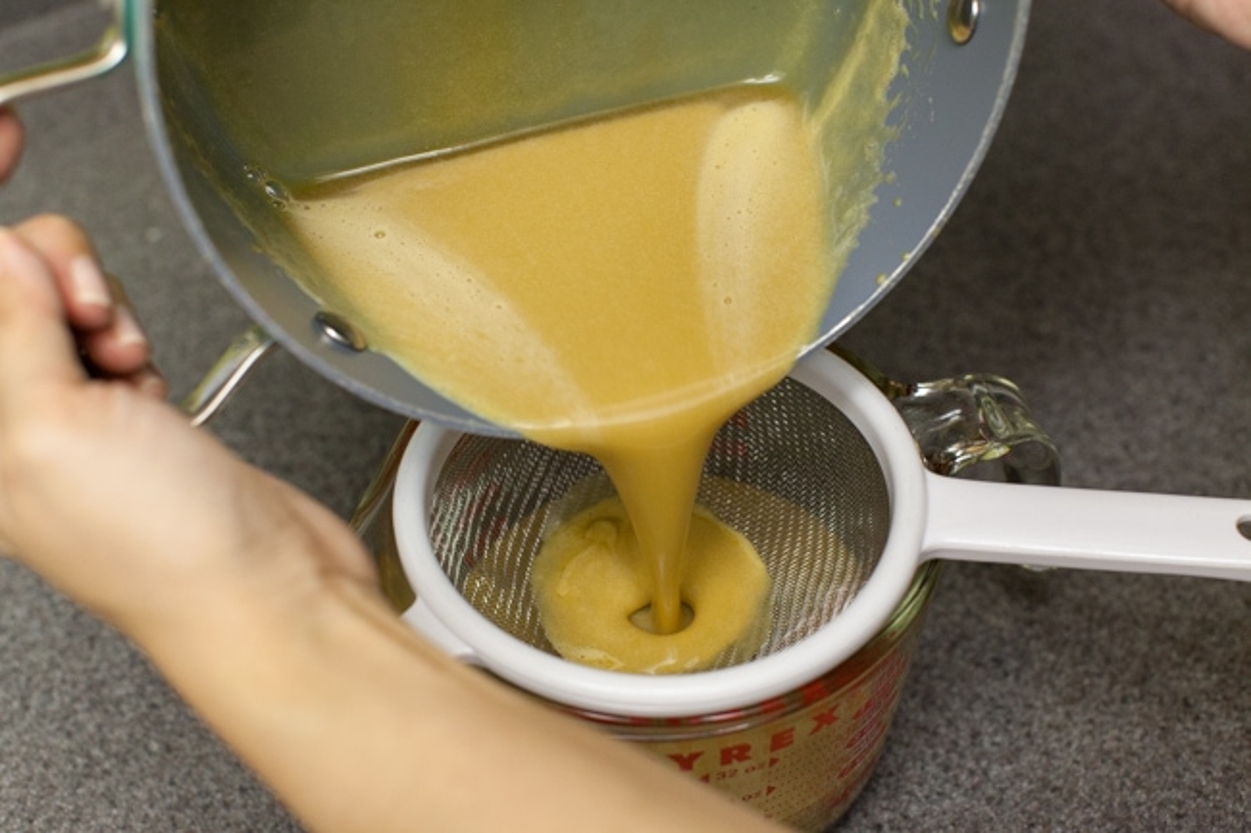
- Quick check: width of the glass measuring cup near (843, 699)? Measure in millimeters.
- 145 mm
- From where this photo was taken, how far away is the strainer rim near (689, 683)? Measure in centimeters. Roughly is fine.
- The camera is 55 cm from the strainer rim near (689, 683).
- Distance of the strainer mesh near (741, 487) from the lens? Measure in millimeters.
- I'd say 684 mm.
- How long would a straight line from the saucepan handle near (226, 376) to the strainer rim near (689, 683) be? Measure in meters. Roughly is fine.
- My estimate is 0.14 m.
